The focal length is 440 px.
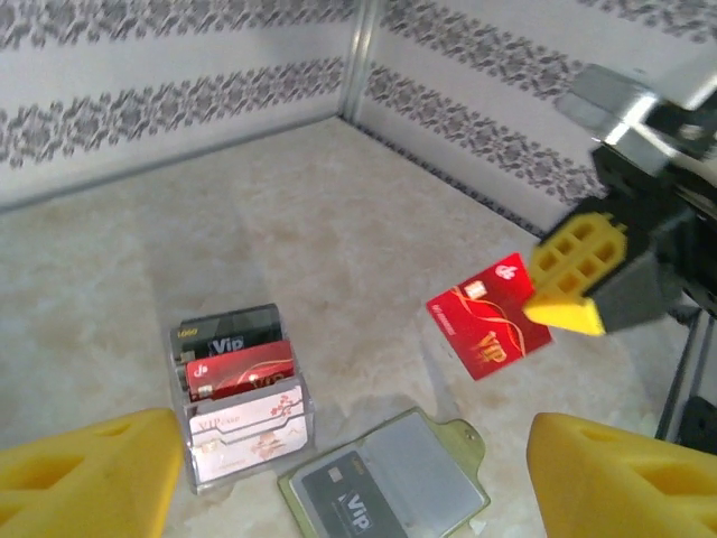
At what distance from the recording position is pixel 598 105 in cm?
17.7

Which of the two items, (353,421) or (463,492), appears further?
(353,421)

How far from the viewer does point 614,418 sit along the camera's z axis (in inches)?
18.92

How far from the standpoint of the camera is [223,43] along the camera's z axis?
653mm

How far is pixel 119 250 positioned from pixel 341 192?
332mm

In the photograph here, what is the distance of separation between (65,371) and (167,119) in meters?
0.408

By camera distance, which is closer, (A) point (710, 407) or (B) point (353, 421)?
(B) point (353, 421)

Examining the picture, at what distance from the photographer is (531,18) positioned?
660 millimetres

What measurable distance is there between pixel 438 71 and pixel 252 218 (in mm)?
452

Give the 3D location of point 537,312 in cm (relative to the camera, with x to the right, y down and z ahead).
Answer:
(9.9, 2.1, 23.5)

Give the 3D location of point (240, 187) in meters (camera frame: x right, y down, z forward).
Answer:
(-0.165, -0.126, 0.656)

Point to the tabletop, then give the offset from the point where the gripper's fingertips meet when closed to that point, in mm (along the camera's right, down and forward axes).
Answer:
[281,224], offset (-97, -101, 518)

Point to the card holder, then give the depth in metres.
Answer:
(426, 454), 0.398 metres

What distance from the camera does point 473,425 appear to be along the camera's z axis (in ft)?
1.446

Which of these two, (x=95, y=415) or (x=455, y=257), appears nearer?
(x=95, y=415)

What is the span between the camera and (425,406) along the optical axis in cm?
44.6

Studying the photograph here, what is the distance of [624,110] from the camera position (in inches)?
6.56

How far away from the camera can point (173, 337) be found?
0.365m

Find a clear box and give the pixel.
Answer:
(241, 450)

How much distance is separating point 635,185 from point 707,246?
0.042 meters
